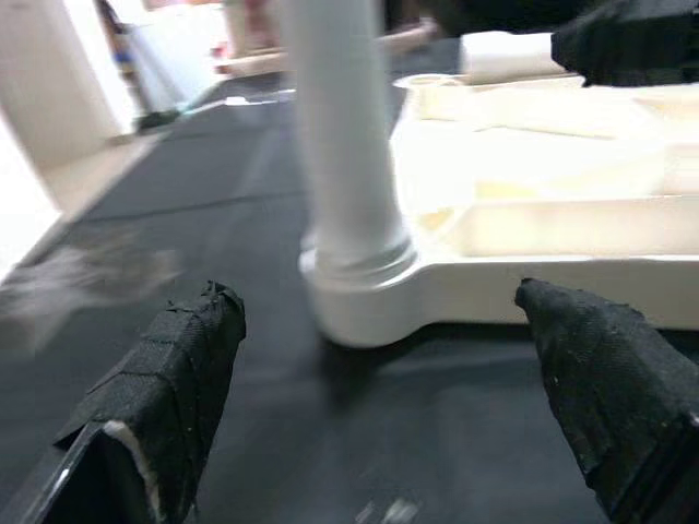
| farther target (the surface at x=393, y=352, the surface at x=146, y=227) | The surface at x=146, y=227. |
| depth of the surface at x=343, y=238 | 19.6 cm. |
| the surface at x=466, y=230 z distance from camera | 23.9 cm. |
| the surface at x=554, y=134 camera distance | 39.9 cm. |
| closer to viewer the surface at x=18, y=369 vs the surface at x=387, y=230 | The surface at x=387, y=230. |
